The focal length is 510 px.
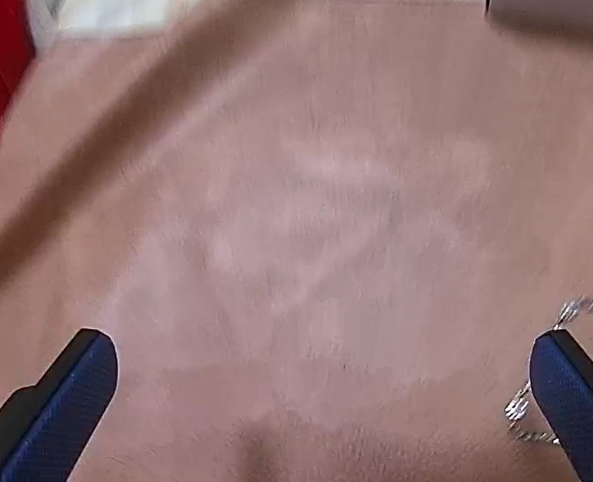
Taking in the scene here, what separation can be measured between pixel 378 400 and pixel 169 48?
7.38 inches

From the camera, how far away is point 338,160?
0.220m

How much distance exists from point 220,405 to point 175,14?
0.212 m

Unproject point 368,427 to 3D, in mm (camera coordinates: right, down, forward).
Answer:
(27, 73, 185)

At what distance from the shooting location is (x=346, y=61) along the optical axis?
0.234 metres

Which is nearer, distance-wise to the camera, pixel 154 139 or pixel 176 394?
pixel 176 394

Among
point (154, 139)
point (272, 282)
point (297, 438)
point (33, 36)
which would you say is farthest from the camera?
point (33, 36)

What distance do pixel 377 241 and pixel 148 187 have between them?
4.34 inches

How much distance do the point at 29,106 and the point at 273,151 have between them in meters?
0.162

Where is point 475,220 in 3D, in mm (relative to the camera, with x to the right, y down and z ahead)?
(74, -7, 200)

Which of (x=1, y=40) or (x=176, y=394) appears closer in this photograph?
(x=176, y=394)

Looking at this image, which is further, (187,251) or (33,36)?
(33,36)

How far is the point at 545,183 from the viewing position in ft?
0.650

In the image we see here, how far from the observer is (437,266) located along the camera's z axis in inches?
7.79

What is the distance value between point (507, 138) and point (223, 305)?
14.4cm

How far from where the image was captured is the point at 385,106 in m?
0.223

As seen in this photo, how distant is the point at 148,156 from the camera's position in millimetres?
236

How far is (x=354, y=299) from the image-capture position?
0.658ft

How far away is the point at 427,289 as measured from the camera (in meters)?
0.196

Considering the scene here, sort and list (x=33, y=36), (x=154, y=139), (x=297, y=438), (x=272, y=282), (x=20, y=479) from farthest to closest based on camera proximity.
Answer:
(x=33, y=36), (x=154, y=139), (x=272, y=282), (x=297, y=438), (x=20, y=479)

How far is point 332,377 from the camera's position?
193 mm

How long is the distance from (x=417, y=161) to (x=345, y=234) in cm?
4.5

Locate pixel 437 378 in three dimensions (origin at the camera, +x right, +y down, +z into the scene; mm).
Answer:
(54, 54, 185)
